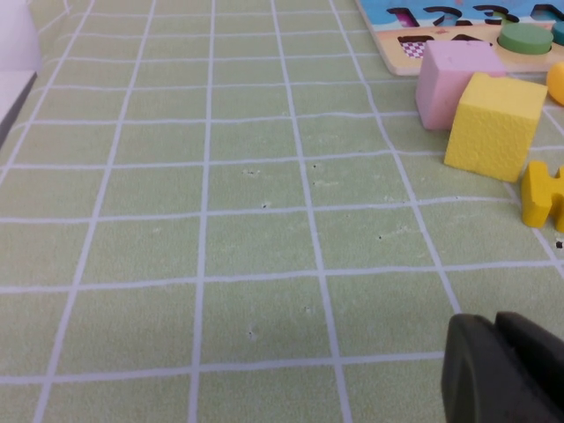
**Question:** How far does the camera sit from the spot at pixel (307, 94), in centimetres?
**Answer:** 32.1cm

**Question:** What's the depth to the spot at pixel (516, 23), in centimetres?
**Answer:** 37.1cm

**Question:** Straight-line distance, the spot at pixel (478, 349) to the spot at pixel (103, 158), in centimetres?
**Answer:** 21.8cm

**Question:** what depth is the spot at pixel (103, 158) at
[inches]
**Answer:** 10.5in

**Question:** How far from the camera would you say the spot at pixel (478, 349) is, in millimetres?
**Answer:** 96mm

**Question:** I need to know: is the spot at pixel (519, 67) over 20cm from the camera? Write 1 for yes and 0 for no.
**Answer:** 1

